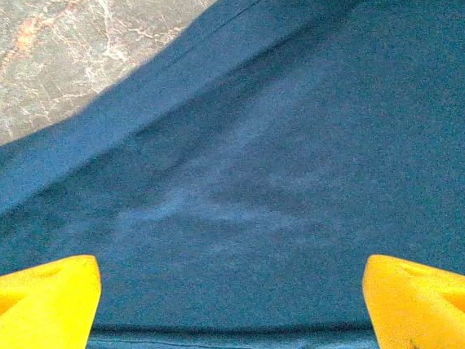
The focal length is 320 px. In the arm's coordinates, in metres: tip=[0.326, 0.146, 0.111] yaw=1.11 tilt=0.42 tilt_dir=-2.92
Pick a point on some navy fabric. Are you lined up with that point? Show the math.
Navy fabric: pixel (302, 139)
Where the gripper would land: (275, 192)
Gap right in the picture ~ 0.014 m
Gap up in the picture ~ 0.031 m
Picture right, in the arm's axes = (cos(yaw), sin(yaw)) = (cos(1.11), sin(1.11)) = (0.445, 0.896)
Picture up, in the arm's axes = (-sin(yaw), cos(yaw)) = (-0.896, 0.445)
Move = gap right * picture right + gap up * picture up = 0.014 * (0.445, 0.896) + 0.031 * (-0.896, 0.445) = (-0.022, 0.026) m
Target = tip + move = (0.326, 0.146) + (-0.022, 0.026) = (0.304, 0.172) m
Distance to move = sqrt((-0.022)**2 + 0.026**2) = 0.034 m
Lined up (within 0.02 m)? 0.034 >= 0.02, so no
